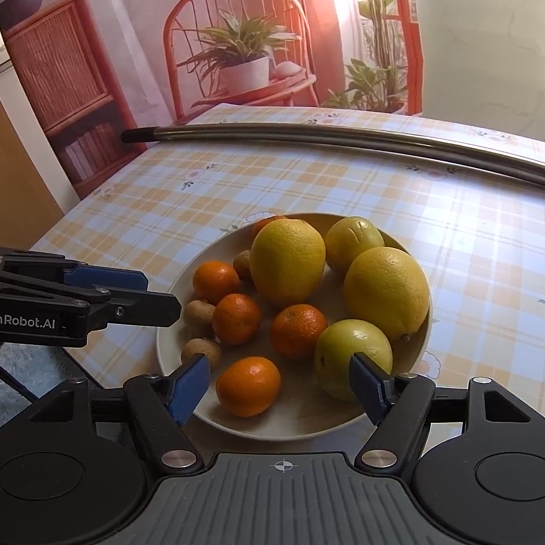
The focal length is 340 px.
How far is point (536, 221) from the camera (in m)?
0.269
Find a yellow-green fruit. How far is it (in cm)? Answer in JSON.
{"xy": [385, 284], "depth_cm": 19.4}
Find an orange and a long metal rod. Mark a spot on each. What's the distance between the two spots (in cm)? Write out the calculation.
Orange: pixel (248, 387), depth ≈ 18.5 cm
Long metal rod: pixel (354, 138), depth ≈ 40.6 cm
Gap across the image ≈ 26.8 cm
Depth gap = 40.6 − 18.5 = 22.1 cm
Straight-line distance = √(gap across the image² + depth gap²) = √(26.8² + 22.1²) = 34.7 cm
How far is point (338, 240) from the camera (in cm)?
24.2
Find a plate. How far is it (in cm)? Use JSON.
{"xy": [304, 412], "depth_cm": 19.5}
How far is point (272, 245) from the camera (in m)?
0.225
